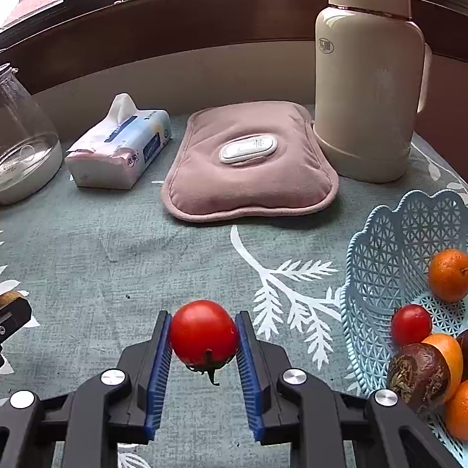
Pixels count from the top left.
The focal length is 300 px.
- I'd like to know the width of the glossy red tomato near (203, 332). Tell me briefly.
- Somewhere near 2.6 centimeters.
